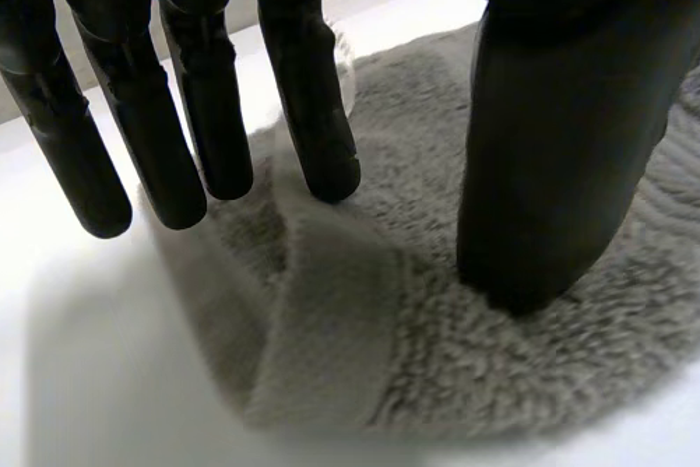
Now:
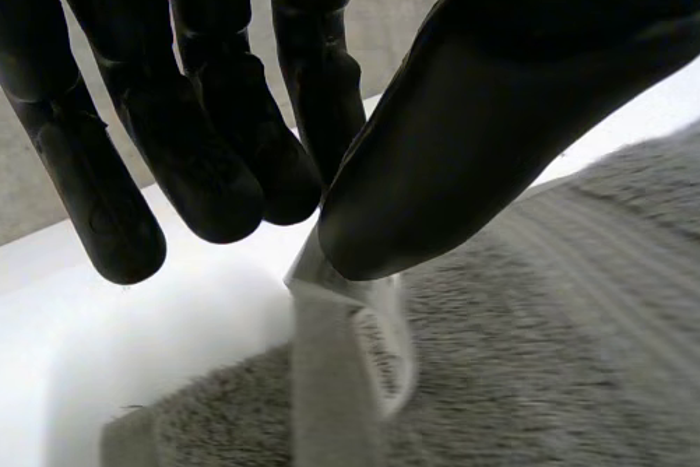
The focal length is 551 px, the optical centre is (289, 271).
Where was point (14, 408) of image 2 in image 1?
[52, 204]
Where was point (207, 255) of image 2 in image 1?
hidden
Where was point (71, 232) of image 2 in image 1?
hidden
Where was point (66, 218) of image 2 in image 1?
hidden
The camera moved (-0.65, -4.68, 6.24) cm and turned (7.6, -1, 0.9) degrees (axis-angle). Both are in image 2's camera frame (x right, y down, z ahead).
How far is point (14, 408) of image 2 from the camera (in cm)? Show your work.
Same point in image 1: (52, 204)
Lens distortion: small
Without the rotation = (52, 204) rotated by (-7.6, 1, -0.9) degrees = (64, 281)
Disparity in y = 281 − 408 = -127 px
Pixels from centre = 281 − 271 = 10 px
Depth = (focal length × move down − pixels from centre × move ahead) / disparity = (551 × (-4.68) − 10 × 6.24) / (-127) = (-2578.68 − 62.4) / (-127) = -2641.08 / (-127) = 20.8 cm
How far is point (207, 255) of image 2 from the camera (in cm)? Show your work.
Same point in image 1: hidden, so can't triangulate
Depth ≈ 28.9 cm
